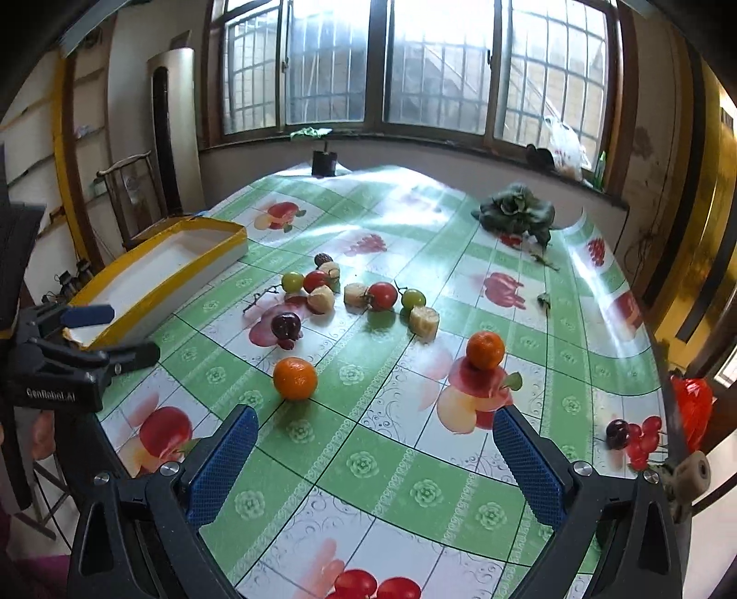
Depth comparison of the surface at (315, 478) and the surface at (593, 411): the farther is the surface at (593, 411).
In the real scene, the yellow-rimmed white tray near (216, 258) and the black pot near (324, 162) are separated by 0.388 metres, point to point.
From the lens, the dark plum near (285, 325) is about 0.259 metres away.
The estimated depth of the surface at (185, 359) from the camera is 0.241 metres.
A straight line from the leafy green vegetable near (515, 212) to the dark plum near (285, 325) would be 0.477 metres long.
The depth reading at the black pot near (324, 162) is 0.575 metres.
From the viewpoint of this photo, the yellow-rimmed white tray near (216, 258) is 0.337 metres away.
